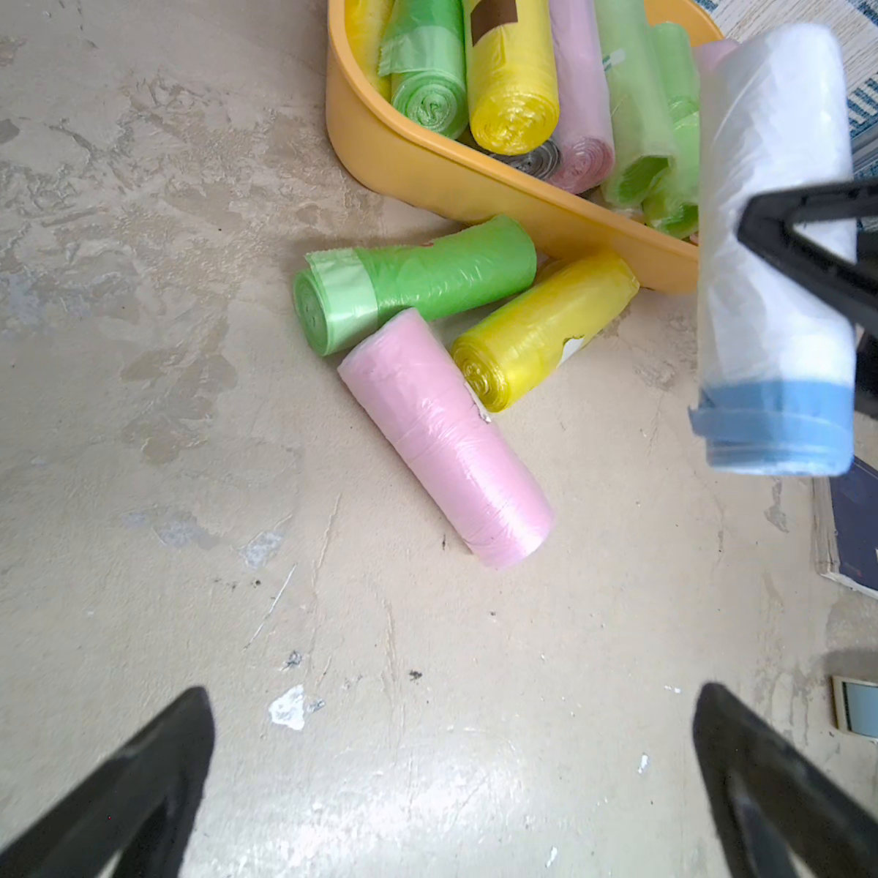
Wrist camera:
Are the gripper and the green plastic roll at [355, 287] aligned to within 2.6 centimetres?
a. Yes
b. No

b

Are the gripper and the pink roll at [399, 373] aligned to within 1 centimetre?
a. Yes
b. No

b

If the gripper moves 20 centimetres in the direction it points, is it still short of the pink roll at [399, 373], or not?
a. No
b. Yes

a

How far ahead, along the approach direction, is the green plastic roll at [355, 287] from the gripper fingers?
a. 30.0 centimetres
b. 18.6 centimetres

b

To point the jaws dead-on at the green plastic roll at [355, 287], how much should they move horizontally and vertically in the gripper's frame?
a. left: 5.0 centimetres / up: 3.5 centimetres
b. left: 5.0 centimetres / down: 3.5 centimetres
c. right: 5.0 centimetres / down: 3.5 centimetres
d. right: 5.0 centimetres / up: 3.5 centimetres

a

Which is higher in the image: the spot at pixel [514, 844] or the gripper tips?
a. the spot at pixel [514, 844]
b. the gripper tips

b

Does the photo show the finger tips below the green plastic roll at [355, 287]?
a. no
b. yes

b

